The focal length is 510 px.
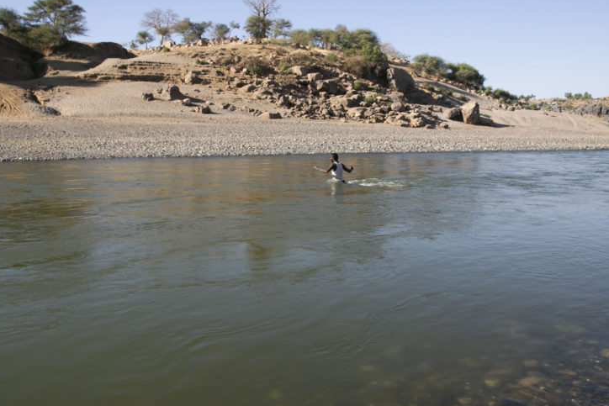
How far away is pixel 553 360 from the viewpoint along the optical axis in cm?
460

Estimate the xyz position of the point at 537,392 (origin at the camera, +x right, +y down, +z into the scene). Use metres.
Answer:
(1.85, 1.50, 4.06)

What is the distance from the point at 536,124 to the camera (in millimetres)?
45172

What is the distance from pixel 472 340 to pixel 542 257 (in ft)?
11.9

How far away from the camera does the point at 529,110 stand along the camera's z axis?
1957 inches

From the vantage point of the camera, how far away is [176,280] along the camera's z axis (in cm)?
690

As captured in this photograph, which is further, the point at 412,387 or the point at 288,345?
the point at 288,345

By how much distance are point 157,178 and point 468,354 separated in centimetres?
1440

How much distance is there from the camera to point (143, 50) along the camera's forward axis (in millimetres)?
61983

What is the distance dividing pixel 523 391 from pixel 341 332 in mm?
1803

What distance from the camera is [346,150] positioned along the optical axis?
93.4 ft

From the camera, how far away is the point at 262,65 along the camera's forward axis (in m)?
47.4

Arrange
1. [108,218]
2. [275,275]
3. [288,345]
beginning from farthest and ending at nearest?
[108,218], [275,275], [288,345]

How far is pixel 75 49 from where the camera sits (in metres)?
48.2

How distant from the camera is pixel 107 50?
5067 cm

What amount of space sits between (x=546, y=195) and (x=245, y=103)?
2792cm

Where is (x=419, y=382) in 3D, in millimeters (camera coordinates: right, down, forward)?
(950, 1477, 4261)

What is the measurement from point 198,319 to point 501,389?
3.13 meters

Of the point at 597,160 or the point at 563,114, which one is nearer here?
the point at 597,160

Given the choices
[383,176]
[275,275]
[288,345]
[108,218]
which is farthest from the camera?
[383,176]

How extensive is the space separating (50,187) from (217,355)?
12.7 m

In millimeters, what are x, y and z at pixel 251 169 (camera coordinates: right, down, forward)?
(-2068, -1342, 20345)

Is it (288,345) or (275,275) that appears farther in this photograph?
(275,275)
